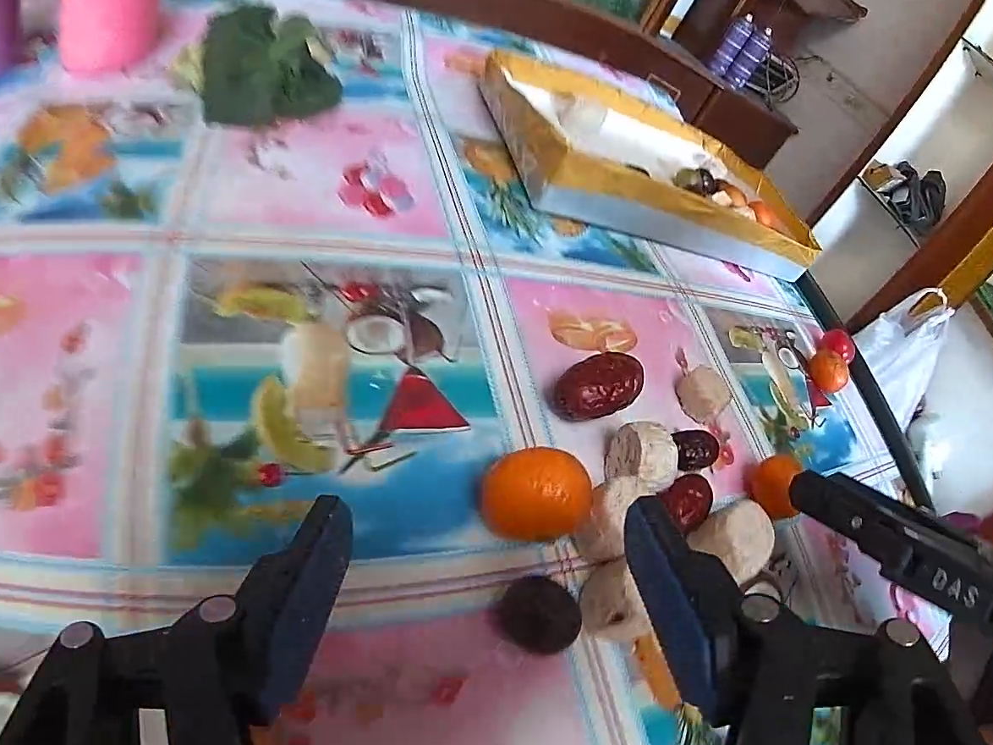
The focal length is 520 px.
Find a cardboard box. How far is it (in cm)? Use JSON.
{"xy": [578, 184], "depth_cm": 29.0}
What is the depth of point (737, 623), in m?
0.071
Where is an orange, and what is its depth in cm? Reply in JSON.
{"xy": [535, 493], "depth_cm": 15.8}
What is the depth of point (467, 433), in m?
0.196
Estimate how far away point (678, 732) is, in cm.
14.8
